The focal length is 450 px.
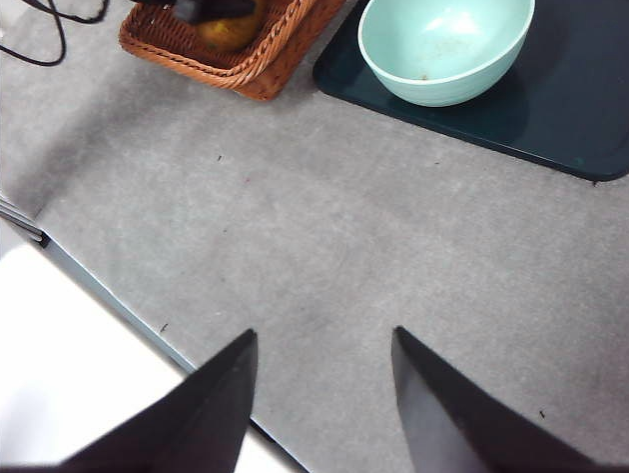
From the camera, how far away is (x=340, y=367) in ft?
0.99

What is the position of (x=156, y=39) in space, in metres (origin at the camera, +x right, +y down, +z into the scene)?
(-0.163, -0.203, 0.468)

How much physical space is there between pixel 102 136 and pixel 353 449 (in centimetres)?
40.7

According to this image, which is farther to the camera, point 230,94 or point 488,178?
point 230,94

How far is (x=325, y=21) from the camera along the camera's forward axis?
0.43 meters

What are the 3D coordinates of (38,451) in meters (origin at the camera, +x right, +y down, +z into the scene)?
(-0.218, 0.170, 0.359)

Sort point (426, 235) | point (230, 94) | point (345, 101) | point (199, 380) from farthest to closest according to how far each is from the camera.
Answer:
1. point (230, 94)
2. point (345, 101)
3. point (426, 235)
4. point (199, 380)

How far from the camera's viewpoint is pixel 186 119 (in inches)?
17.94

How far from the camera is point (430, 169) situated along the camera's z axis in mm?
338

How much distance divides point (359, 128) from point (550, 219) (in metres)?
0.16

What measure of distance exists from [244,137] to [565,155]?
0.867 ft

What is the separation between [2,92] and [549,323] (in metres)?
0.69

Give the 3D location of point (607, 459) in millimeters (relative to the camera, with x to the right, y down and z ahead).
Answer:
(155, 118, 234)

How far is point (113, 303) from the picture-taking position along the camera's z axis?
15.61 inches

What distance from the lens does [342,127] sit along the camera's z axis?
0.38 meters

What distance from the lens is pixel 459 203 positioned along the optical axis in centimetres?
31.9

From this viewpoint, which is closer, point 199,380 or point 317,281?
point 199,380

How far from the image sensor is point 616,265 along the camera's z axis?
0.27m

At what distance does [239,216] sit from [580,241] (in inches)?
9.97

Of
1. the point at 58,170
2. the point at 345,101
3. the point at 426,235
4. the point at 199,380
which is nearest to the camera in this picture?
the point at 199,380

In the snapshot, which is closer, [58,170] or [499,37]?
[499,37]

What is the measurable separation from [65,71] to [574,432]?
0.64 m

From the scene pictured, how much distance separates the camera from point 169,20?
0.47 m
